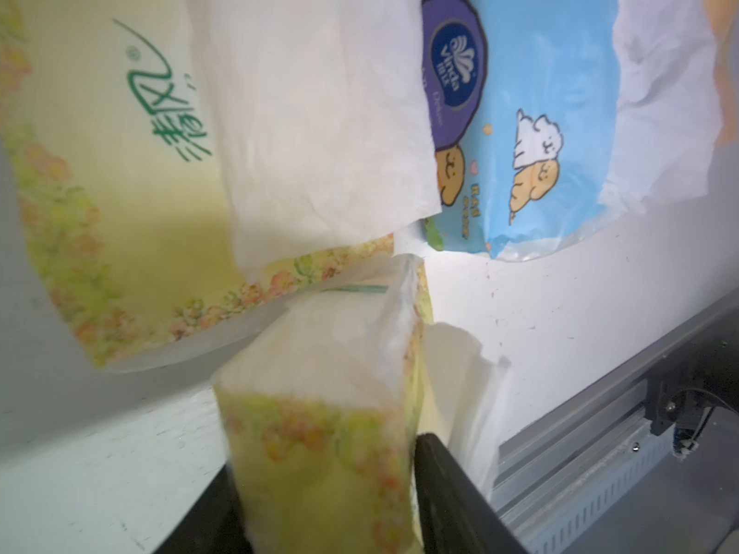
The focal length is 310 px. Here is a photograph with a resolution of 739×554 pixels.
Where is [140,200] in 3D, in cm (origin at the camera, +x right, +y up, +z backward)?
(-5.9, 1.8, -7.4)

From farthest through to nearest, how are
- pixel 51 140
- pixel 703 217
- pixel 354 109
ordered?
pixel 703 217
pixel 354 109
pixel 51 140

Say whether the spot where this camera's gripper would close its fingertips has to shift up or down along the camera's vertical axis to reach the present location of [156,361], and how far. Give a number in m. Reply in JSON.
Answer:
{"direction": "up", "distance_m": 0.027}

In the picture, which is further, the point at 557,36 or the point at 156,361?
the point at 557,36

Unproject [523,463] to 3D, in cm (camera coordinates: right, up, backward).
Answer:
(11.5, -13.2, -24.8)

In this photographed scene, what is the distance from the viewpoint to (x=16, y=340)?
92mm

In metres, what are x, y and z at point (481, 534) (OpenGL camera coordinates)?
(0.021, -0.045, -0.061)

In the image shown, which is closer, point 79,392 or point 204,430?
point 79,392

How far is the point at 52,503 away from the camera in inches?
4.15

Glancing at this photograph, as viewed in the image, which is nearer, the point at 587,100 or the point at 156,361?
the point at 156,361

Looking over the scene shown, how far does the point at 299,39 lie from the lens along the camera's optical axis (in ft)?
0.273

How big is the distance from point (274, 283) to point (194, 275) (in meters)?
0.023

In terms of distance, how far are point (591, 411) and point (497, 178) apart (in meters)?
0.261

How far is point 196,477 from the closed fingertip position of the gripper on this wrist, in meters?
0.082

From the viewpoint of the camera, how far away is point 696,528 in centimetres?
47.4

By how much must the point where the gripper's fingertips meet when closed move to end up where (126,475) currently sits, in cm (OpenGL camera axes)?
(-8.8, -2.5, -2.1)

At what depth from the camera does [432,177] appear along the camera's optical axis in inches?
4.57

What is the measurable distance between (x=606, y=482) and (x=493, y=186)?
33.4cm

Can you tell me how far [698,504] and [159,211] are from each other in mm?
696

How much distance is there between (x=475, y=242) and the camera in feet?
0.433

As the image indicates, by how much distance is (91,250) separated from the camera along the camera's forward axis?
0.230 feet

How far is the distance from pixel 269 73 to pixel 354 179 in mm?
36

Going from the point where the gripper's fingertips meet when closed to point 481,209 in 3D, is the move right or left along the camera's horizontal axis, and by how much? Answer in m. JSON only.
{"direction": "right", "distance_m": 0.050}

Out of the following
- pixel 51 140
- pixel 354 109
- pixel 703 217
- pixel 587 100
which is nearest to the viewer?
pixel 51 140

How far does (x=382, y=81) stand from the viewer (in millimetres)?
99

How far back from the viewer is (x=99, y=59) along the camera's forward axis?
0.216 feet

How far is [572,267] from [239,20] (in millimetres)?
246
